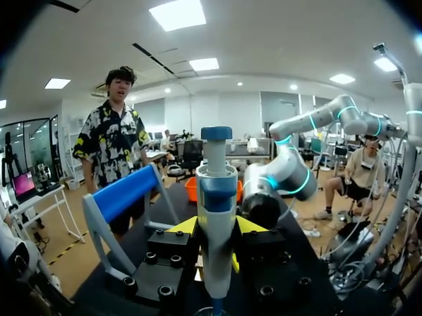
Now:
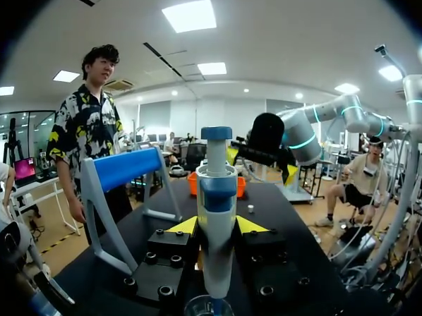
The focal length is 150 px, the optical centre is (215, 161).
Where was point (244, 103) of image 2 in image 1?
[238, 96]
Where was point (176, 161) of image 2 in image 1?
[173, 158]
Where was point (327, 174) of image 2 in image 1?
[324, 165]
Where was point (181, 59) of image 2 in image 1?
[172, 57]
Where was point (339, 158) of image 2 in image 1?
[336, 149]
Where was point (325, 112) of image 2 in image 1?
[321, 117]
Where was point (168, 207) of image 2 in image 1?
[166, 217]
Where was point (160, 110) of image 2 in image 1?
[154, 108]
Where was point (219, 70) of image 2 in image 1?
[212, 66]
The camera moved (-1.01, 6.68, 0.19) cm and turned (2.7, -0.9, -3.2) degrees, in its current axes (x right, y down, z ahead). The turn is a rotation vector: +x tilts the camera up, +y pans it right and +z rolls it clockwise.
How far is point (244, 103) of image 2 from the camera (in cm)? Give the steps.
Match in image 1: (238, 96)
Lens distortion: too large to triangulate
Depth by eye ≈ 523.3 cm
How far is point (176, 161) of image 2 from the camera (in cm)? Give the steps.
Match in image 1: (173, 158)
Lens distortion: small
With the camera's turn undone = (173, 158) rotated by (-2.7, 0.9, 3.2) degrees = (176, 163)
Disparity in y = 163 - 161 = 2 px, too small to triangulate
Depth by eye ≈ 420.7 cm
